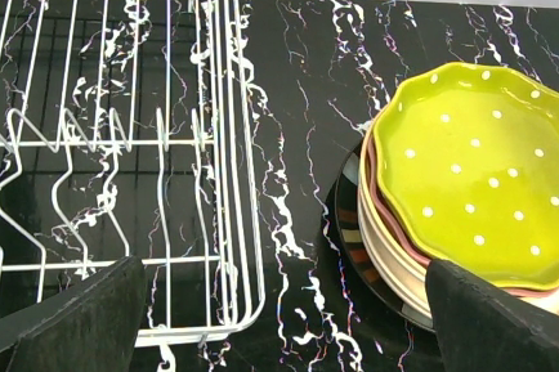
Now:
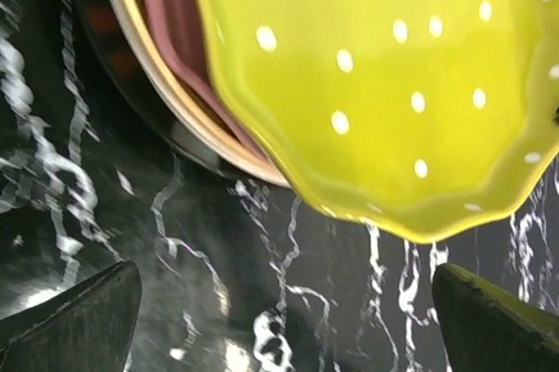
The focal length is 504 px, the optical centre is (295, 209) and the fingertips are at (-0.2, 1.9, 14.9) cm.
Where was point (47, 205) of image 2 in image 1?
[338, 361]
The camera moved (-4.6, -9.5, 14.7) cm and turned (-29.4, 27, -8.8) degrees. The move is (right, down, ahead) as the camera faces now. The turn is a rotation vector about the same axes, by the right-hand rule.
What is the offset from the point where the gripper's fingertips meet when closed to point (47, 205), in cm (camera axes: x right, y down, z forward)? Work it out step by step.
In image 1: (338, 361)
Lens distortion: small
Without the rotation = (338, 361) rotated by (29.4, -27, 8.8) degrees = (82, 79)
Parallax in y = 79 - 205 = -126 px
Pixels from centre = 79 - 209 = -130 px
Depth = (focal length · move down - pixels from centre · move ahead) / parallax = (504 · (-9.5) - (-130) · 14.7) / (-126) = (-4788 - (-1911)) / (-126) = -2877 / (-126) = 22.8 cm
Right of the camera = (x - centre x) · depth / focal length = (47 - 295) · 22.8 / 504 = -11.2 cm
Down from the camera = (y - centre y) · depth / focal length = (205 - 209) · 22.8 / 504 = -0.2 cm
From the fingertips = (right, down, depth) - fingertips = (-11.2, -0.2, 22.8) - (-0.2, 1.9, 14.9) = (-11.0, -2.1, 7.9) cm
Would the fingertips close on that exact spot? no
